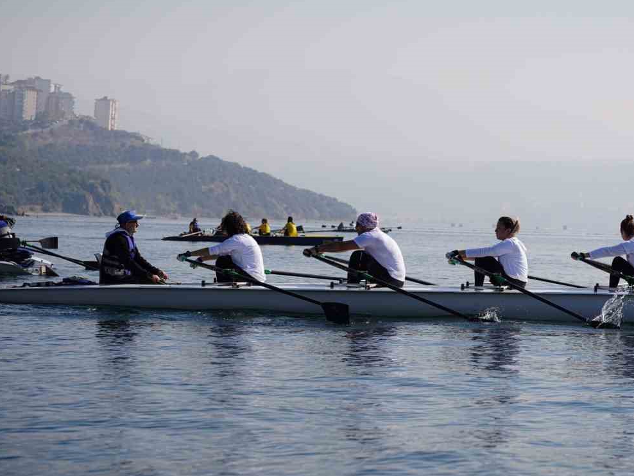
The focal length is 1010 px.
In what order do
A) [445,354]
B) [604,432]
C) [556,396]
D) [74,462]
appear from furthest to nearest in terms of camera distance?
[445,354] → [556,396] → [604,432] → [74,462]

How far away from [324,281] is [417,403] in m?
31.6

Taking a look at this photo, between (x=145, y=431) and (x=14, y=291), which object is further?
(x=14, y=291)

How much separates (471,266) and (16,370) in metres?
9.36

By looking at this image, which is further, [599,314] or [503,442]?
[599,314]

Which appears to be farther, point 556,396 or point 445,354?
point 445,354

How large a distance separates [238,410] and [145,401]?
1163mm

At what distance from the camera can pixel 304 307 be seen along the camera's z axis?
781 inches

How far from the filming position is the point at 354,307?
19.8 metres

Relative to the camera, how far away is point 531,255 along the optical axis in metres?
76.8

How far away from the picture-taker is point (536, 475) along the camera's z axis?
323 inches

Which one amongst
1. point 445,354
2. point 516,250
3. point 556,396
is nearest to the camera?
point 556,396

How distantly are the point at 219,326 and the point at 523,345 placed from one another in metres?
5.66

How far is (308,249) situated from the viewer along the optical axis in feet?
61.7

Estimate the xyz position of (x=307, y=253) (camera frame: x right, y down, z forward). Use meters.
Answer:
(-0.19, 0.30, 19.25)

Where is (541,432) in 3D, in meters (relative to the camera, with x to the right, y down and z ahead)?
(2.22, 1.93, 9.90)

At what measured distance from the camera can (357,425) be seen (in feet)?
33.1

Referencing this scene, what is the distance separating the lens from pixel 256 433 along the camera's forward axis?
31.6ft

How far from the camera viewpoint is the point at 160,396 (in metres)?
11.6

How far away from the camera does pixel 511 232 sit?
61.8ft

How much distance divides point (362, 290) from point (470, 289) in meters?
2.11

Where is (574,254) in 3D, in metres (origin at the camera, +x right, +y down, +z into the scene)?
(4.60, 0.30, 17.83)

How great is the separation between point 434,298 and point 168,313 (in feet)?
17.6
